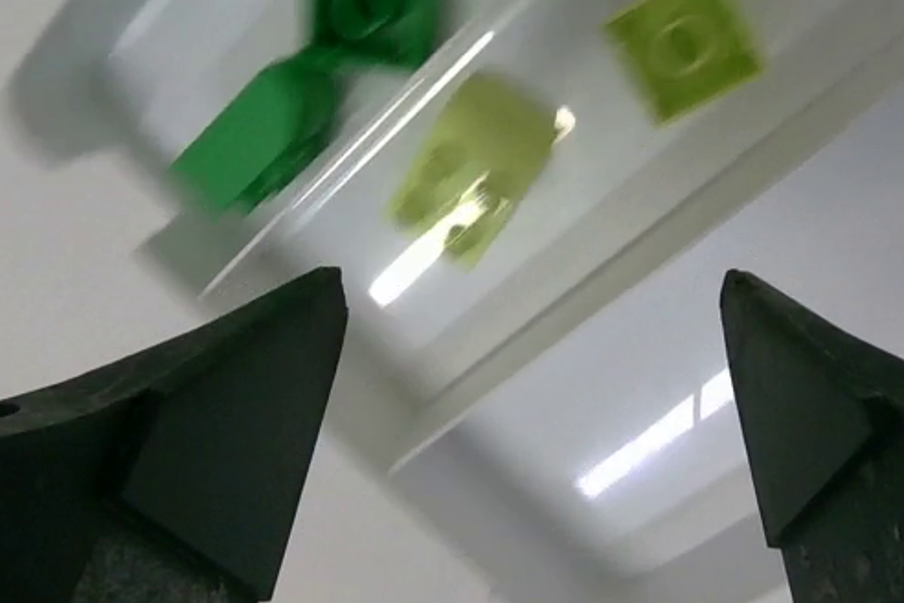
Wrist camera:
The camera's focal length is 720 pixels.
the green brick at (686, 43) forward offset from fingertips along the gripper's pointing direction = 65 millimetres
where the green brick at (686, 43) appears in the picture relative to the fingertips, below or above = Above
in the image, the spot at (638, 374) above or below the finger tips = Below
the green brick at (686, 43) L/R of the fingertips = Right
